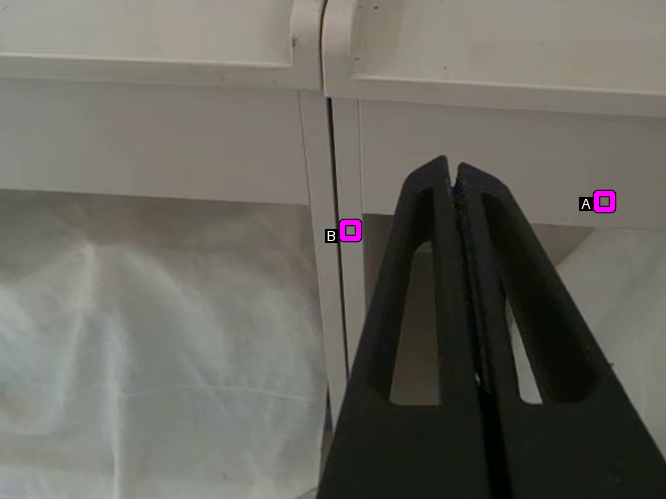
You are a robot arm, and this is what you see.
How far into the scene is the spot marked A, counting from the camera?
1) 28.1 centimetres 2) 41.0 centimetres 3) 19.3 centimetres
2)
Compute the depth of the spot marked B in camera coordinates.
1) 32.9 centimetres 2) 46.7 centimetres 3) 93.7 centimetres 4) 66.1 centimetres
2)
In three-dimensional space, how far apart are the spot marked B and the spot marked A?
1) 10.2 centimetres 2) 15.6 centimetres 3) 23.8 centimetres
2)
